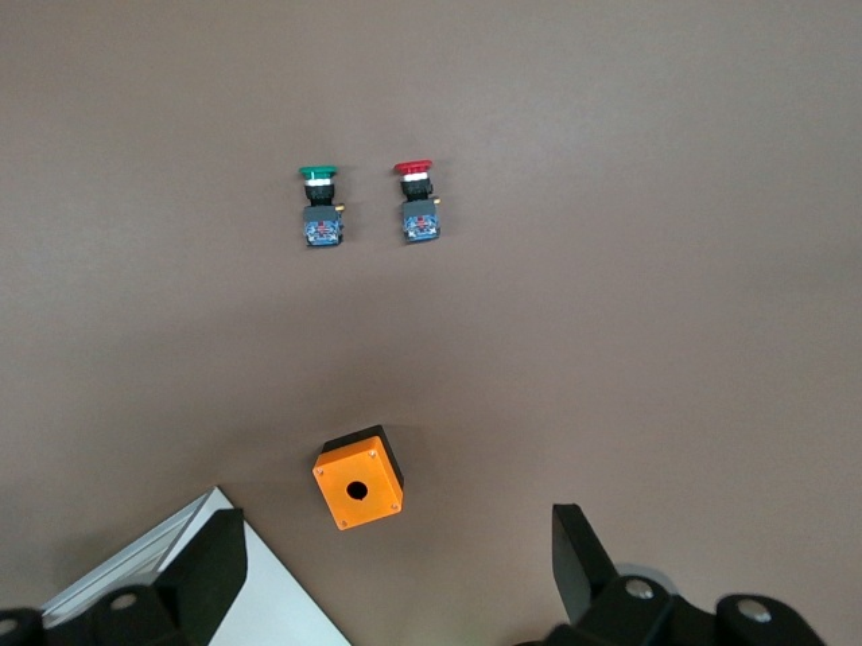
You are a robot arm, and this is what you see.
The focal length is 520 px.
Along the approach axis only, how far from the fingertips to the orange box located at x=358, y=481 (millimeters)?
367 millimeters
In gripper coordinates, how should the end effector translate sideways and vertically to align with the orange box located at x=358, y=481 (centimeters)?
Left by 6.4 centimeters / down by 14.7 centimeters
